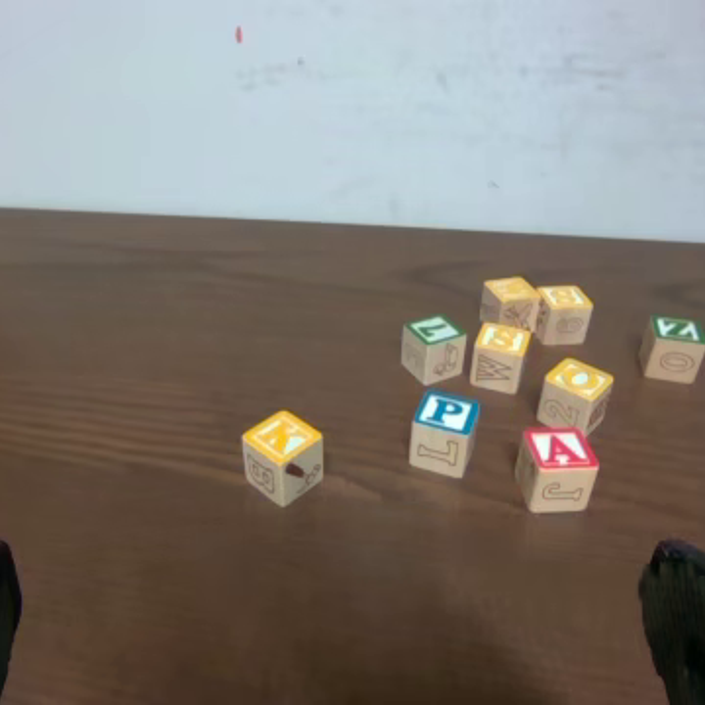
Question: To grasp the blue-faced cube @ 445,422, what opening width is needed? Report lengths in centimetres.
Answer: 3.0 centimetres.

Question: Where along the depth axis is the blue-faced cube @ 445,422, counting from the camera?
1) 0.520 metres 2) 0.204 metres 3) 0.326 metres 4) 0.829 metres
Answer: 3) 0.326 metres

